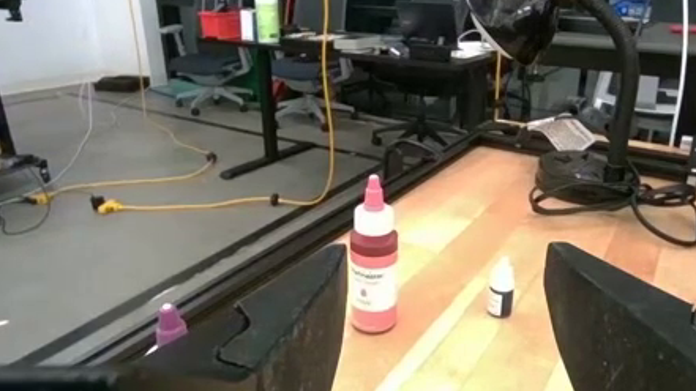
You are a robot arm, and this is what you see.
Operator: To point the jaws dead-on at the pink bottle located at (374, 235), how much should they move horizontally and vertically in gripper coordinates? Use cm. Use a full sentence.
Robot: The sideways and vertical offset from the gripper's axis to the pink bottle located at (374, 235) is 3.2 cm to the left and 10.3 cm down.
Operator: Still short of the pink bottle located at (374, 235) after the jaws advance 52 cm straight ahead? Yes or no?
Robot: No.
